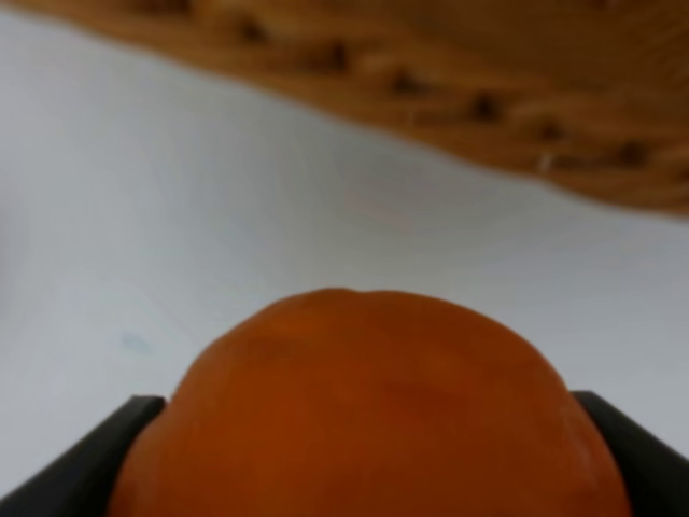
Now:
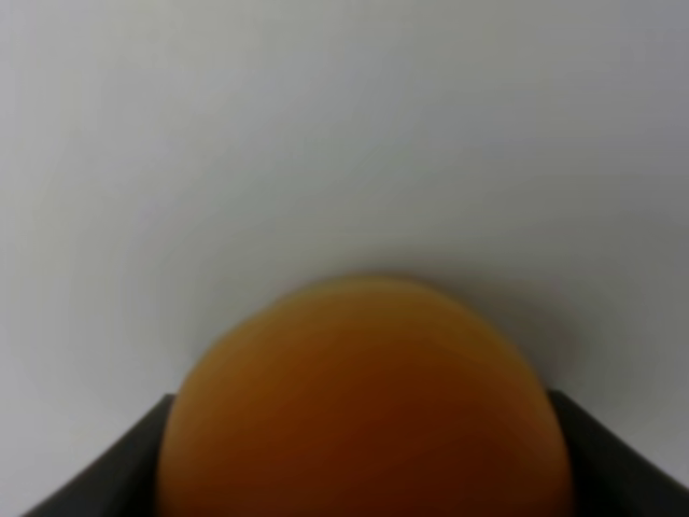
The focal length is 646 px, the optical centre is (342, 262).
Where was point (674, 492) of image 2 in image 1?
on the gripper
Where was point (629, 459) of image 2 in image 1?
on the gripper
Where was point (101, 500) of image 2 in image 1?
on the gripper
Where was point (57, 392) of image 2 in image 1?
out of view
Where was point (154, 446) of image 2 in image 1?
on the gripper
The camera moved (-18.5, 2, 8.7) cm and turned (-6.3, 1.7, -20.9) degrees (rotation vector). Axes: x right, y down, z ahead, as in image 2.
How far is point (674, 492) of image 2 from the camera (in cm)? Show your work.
In image 1: it moves with the camera, so can't triangulate
Estimated depth: about 8.7 cm
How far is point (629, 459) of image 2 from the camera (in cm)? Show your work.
In image 1: it moves with the camera, so can't triangulate
Estimated depth: about 9.9 cm
